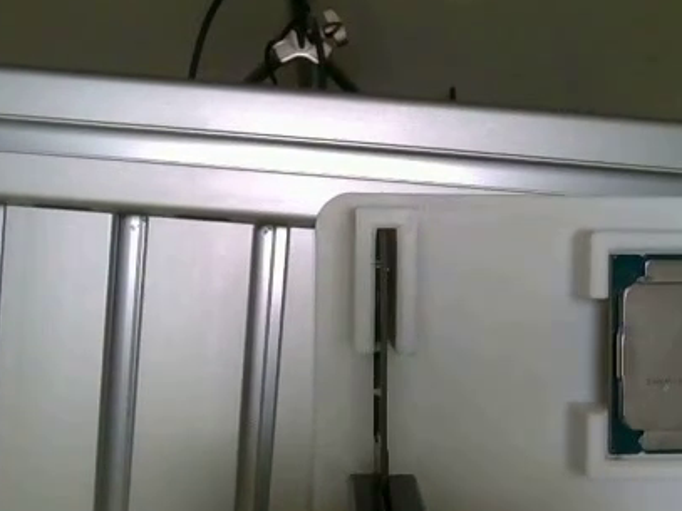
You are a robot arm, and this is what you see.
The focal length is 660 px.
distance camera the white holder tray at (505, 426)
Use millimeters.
180
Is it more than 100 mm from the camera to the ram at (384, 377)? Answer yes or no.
Yes
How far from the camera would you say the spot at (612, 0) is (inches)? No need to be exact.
41
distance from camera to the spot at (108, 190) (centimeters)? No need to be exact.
18
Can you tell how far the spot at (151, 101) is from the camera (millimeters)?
185
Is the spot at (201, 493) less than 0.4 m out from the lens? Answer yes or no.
Yes
